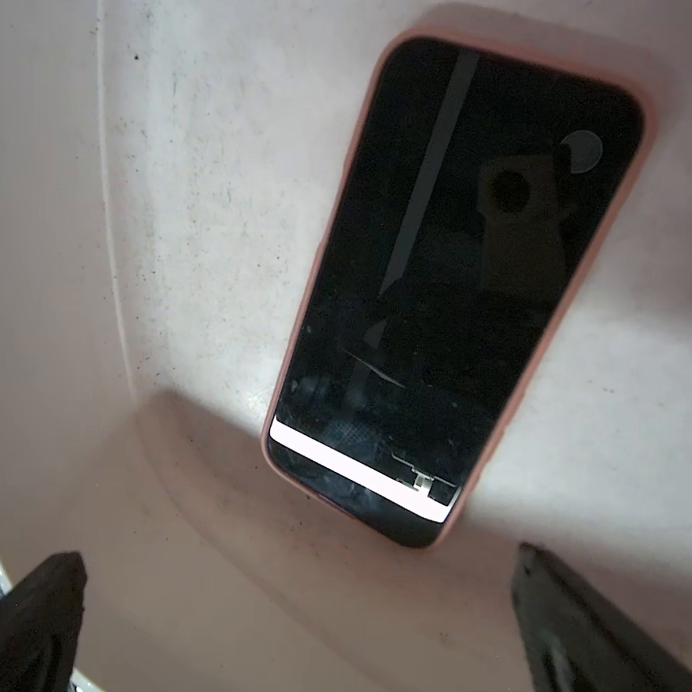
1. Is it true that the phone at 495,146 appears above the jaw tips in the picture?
yes
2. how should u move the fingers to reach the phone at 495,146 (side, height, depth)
right 0.059 metres, up 0.070 metres and forward 0.081 metres
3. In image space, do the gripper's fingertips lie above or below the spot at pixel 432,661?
above
